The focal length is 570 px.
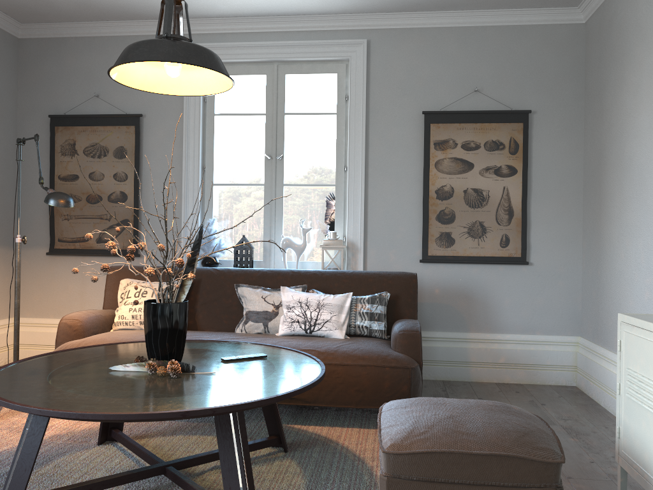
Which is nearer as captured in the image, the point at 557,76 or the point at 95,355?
the point at 95,355

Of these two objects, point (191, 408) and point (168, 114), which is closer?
point (191, 408)

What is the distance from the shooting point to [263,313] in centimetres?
352

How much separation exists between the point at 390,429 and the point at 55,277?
3.70 meters

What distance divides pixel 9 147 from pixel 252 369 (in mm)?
3447

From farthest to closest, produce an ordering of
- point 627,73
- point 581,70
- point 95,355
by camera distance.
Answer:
point 581,70
point 627,73
point 95,355

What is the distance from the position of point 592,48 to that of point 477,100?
842 millimetres

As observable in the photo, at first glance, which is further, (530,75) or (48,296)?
(48,296)

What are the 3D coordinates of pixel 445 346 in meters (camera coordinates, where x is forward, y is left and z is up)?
(4.22, -0.89, -0.78)

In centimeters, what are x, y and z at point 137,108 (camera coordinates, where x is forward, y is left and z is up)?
(454, 152, 106)

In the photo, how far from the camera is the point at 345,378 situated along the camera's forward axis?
9.80ft

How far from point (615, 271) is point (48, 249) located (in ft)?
13.8

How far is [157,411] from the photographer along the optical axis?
5.58 ft

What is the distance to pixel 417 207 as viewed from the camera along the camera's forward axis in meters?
4.28

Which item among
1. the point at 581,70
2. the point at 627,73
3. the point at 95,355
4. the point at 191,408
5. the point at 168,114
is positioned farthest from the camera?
the point at 168,114

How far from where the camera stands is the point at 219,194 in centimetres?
450

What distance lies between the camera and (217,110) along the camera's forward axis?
4.51 m

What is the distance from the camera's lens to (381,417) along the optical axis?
1.97 metres

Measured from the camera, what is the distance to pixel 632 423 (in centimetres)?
203

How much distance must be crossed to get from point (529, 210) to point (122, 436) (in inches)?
123

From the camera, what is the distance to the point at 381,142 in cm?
431

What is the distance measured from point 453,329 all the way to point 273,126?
2.09 m

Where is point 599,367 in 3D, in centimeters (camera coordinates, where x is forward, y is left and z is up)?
(365, -176, -81)
